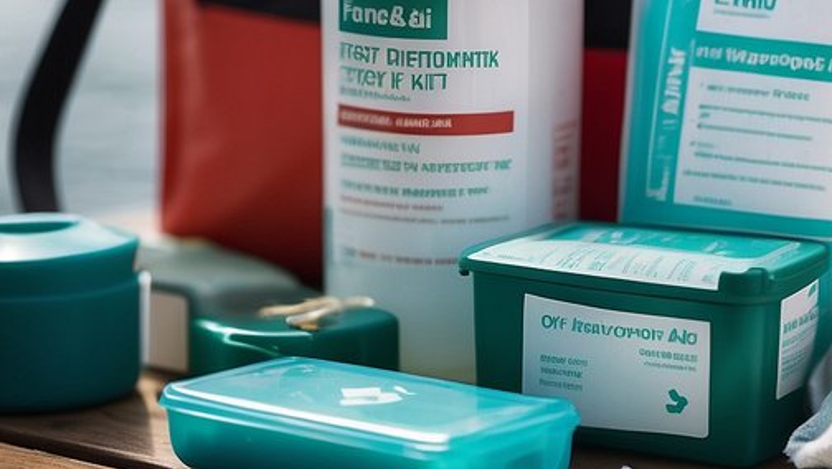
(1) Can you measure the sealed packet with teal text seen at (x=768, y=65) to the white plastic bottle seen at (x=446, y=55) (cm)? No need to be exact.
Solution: 10 cm.
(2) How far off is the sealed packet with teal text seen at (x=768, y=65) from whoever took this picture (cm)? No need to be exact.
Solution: 108 cm.
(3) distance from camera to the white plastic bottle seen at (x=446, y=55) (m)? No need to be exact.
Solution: 1.06 m.
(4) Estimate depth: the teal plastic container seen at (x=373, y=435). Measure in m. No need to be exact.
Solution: 0.97 m.
